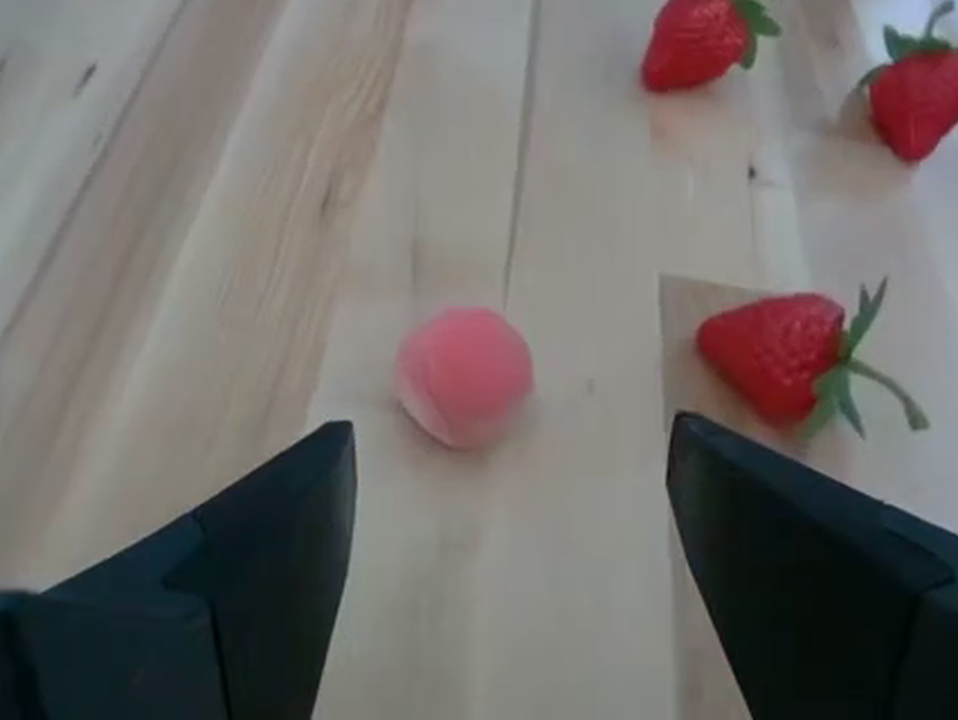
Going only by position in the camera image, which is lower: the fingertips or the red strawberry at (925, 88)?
the fingertips
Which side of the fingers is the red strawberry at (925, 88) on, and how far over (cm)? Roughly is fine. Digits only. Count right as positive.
+15
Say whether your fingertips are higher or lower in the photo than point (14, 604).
higher
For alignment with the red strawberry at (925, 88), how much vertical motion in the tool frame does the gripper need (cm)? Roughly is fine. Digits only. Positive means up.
+5
